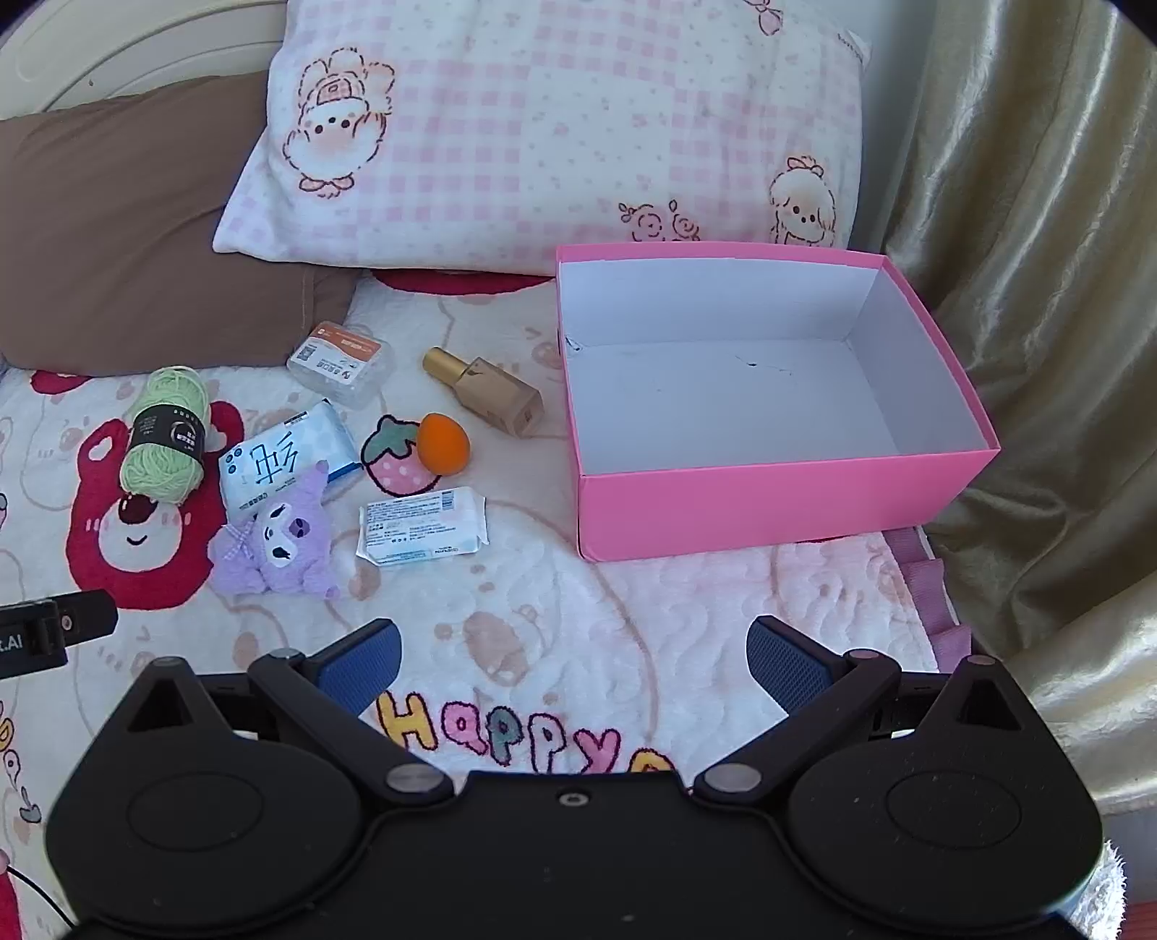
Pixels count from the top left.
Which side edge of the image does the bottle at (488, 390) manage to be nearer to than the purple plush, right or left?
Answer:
right
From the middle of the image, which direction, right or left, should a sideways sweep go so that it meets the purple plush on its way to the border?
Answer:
left
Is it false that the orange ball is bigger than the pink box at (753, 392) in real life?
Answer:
yes
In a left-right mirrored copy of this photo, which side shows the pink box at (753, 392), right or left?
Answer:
left
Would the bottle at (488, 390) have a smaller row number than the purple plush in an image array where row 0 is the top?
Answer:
yes
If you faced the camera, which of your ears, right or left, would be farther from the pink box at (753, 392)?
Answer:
right
